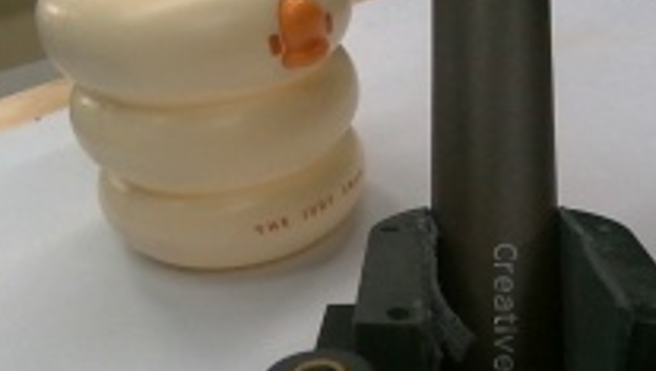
the spot at (x=166, y=1) camera range: 212 mm
estimated 3D distance, the spot at (x=578, y=109) to the spot at (x=90, y=312): 244 mm
distance between the spot at (x=166, y=1) and the spot at (x=407, y=7): 318 mm
camera depth of the spot at (x=413, y=128): 344 mm
closer: the spot at (x=578, y=109) or the spot at (x=407, y=7): the spot at (x=578, y=109)
nearer item, the spot at (x=470, y=169) vs the spot at (x=90, y=312): the spot at (x=470, y=169)
